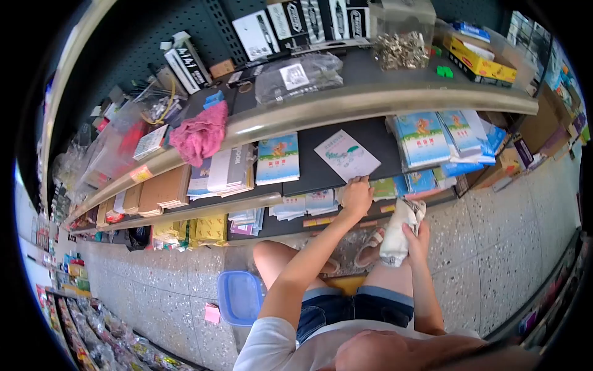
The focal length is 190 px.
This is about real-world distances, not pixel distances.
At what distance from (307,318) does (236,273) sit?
2.161ft

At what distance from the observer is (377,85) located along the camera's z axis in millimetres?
265

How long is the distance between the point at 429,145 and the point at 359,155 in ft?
0.787

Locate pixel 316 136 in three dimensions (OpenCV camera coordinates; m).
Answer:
(0.040, -0.183, 0.649)

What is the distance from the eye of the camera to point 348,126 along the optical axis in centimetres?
65.5

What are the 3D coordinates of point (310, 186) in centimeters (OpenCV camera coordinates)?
(1.7, -0.5, 58.4)

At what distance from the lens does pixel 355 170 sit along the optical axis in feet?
1.881

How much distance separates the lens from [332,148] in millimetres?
622

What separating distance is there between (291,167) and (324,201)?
15.88 inches

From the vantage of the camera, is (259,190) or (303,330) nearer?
(303,330)

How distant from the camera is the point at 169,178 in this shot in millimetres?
661

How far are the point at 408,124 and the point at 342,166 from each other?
272 millimetres

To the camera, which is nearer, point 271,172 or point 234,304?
point 271,172

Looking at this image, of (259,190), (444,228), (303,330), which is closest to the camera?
(303,330)

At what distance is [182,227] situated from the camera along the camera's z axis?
892 mm

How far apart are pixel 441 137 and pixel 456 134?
0.086m

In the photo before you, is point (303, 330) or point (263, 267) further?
point (263, 267)

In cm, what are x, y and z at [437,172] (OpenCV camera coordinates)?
(74.0, -8.8, 87.8)

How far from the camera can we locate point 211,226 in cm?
102.0

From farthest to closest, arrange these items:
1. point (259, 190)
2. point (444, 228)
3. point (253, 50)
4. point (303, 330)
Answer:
point (444, 228) > point (259, 190) > point (303, 330) > point (253, 50)

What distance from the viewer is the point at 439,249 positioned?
0.922m

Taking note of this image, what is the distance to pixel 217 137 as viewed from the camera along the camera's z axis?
0.958ft

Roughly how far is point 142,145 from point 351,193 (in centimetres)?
55.6
